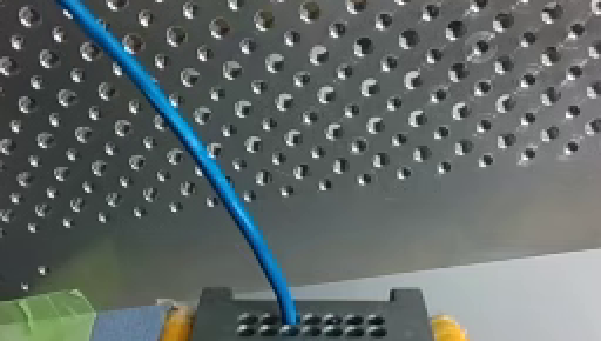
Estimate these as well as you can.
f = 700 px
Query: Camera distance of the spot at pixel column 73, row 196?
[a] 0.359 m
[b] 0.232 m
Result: a
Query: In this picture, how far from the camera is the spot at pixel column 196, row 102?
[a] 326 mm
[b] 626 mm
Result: a
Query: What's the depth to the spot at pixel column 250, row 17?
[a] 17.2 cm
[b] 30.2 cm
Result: b
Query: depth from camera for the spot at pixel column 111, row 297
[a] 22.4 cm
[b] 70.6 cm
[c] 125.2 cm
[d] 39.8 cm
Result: d
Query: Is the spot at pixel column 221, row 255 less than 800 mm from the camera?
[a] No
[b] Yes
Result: b
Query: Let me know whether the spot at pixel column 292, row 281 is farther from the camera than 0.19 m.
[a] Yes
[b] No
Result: a
